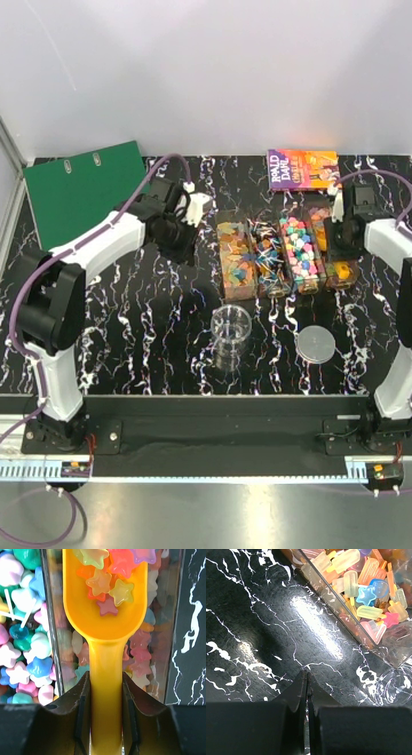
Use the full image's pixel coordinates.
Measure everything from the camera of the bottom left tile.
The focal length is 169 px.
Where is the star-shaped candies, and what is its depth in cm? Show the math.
Position in the image: (108, 585)
Edge pixels: (92, 592), (107, 573)
Size in the image = √((107 − 92)² + (592 − 573)²) = 24 px
Physical size ≈ 1.4 cm
Distance = focal length × physical size ÷ size in the image = 169 × 1.4 ÷ 24 = 9.9 cm
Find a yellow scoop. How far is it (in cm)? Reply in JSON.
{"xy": [103, 635], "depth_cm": 10.0}
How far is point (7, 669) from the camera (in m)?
0.159
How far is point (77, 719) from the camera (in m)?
0.068
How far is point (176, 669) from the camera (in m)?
0.183
